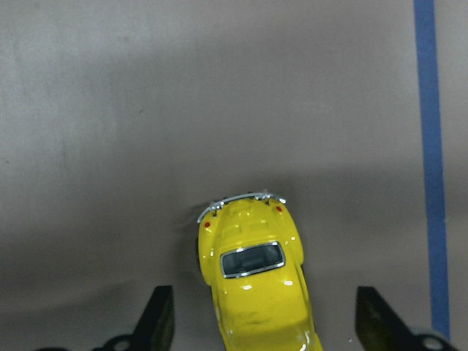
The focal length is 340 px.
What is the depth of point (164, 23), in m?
0.156
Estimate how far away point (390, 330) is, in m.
0.114
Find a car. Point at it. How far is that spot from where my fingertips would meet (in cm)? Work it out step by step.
Where the fingertips would meet: pixel (262, 298), depth: about 16.0 cm
Car: pixel (251, 252), depth: about 14.0 cm
Ahead = object depth - fingertip depth = 14.0 - 16.0 = -2.0 cm
Right of the fingertips: about -0.6 cm
Down from the fingertips: about -2.6 cm
Straight-line distance = sqrt(ahead^2 + right^2 + down^2) = sqrt((-2.0)^2 + (-0.6)^2 + (-2.6)^2) = 3.3 cm
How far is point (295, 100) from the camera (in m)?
0.163
